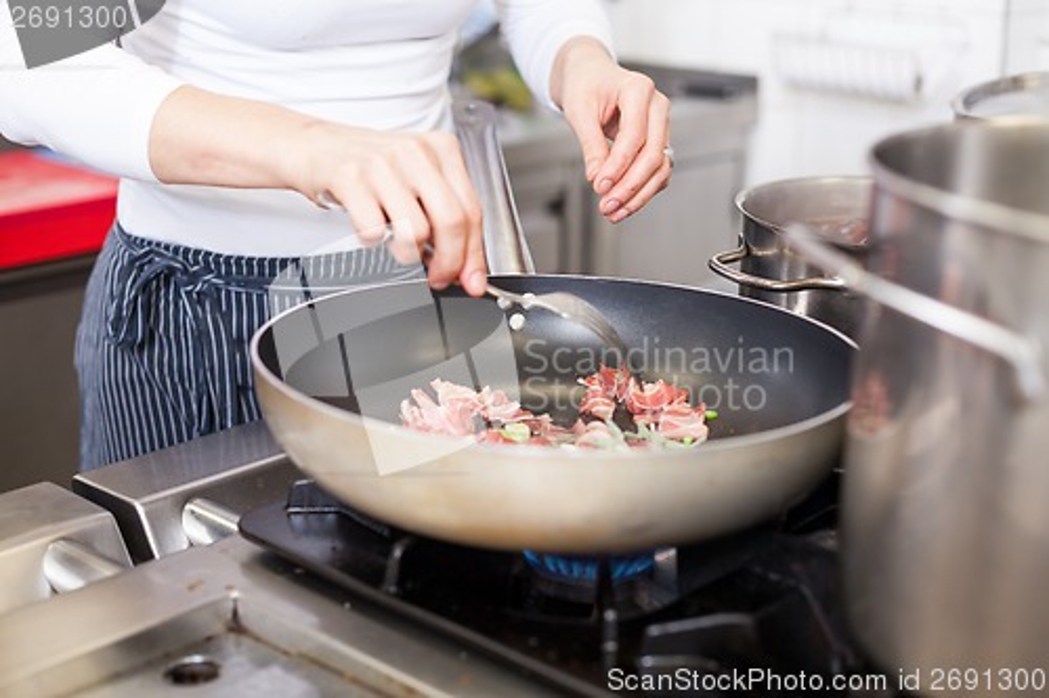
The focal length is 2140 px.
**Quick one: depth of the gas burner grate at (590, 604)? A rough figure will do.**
Approx. 1.2 metres.

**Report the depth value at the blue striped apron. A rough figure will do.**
Approx. 1.6 metres.

